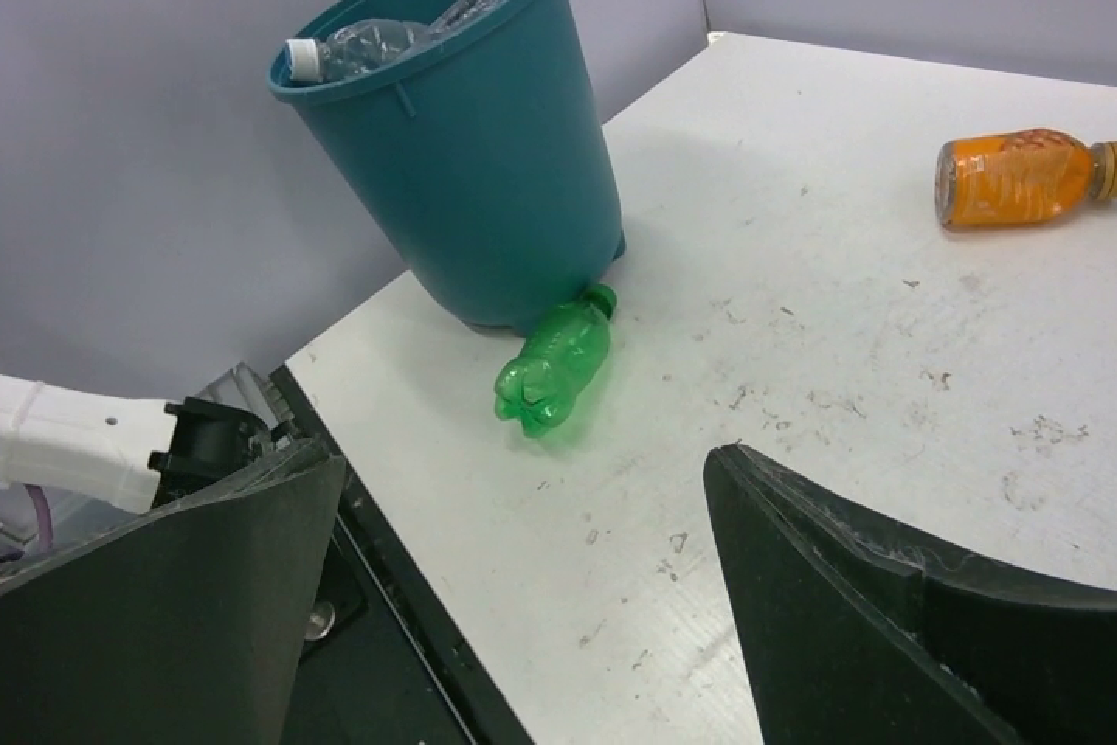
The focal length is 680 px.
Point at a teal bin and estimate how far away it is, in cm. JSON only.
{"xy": [458, 135], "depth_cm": 45.4}
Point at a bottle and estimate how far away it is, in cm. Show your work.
Location: (1015, 177)
Edge pixels: (1032, 129), (1039, 220)
Size in pixels = √((1039 − 1032)² + (220 − 129)²) = 91 px
Physical size ≈ 6.5 cm
Depth = focal length × physical size ÷ size in pixels = 680 × 6.5 ÷ 91 = 48.6 cm
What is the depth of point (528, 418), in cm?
50.4
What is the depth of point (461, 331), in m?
0.663
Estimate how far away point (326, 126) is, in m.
0.464
